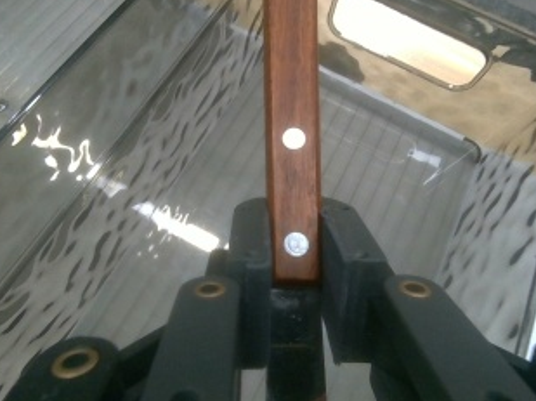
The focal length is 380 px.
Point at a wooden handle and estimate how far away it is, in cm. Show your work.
Location: (290, 125)
Edges: (266, 140), (319, 140)
Size in the image = 319 - 266 = 53 px
Real size ≈ 1.3 cm
Depth = focal length * real size / size in the image = 380 * 1.3 / 53 = 9.3 cm
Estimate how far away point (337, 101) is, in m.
0.231
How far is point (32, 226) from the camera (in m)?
0.170
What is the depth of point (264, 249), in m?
0.082
